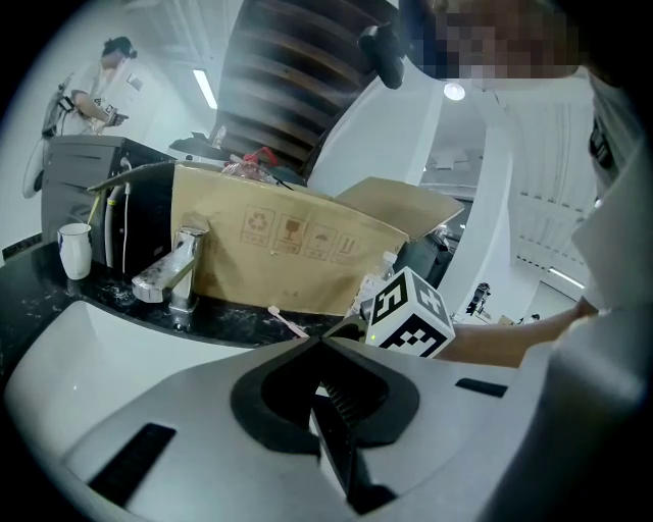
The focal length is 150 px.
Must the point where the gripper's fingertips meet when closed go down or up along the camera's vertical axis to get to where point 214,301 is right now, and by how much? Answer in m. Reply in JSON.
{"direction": "down", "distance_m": 0.033}

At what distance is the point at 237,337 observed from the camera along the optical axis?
0.233m

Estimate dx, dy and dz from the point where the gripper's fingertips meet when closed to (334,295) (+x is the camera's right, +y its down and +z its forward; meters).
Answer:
(0.013, 0.033, 0.276)

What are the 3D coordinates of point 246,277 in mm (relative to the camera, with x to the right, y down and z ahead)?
(-164, 34, 297)

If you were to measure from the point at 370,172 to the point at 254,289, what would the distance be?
3.025 ft

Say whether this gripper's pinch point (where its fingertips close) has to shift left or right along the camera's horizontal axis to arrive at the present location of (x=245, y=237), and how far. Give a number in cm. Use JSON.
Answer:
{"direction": "left", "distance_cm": 15.3}

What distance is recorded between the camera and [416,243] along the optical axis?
82.0 centimetres

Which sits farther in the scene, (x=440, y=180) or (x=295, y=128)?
(x=440, y=180)

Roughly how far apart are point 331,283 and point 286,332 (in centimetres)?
15.0

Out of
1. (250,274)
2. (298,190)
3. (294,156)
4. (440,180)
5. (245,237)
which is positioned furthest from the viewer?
(440,180)

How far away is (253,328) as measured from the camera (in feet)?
0.886

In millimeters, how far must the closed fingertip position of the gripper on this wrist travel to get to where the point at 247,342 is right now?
211

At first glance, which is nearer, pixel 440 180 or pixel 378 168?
pixel 378 168

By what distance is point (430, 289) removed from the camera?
6.05 inches

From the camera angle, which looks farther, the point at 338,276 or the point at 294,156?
the point at 294,156

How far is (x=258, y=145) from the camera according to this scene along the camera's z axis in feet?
5.195

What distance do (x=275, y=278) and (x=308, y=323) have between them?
13.8 cm

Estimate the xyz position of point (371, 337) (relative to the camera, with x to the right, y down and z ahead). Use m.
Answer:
(0.043, 0.073, 0.133)

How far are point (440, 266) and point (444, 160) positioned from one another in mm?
5480

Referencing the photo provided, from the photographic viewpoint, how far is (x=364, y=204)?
2.053 feet

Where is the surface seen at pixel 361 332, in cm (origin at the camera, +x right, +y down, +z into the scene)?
(5.1, 10.3, 20.6)

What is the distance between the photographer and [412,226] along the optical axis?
410 mm

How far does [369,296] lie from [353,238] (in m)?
0.130

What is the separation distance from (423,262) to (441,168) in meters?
6.059

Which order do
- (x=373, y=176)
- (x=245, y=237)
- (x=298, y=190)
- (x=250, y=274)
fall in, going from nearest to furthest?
(x=245, y=237)
(x=250, y=274)
(x=298, y=190)
(x=373, y=176)

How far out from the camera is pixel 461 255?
0.979 metres

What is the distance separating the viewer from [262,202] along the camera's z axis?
9.43 inches
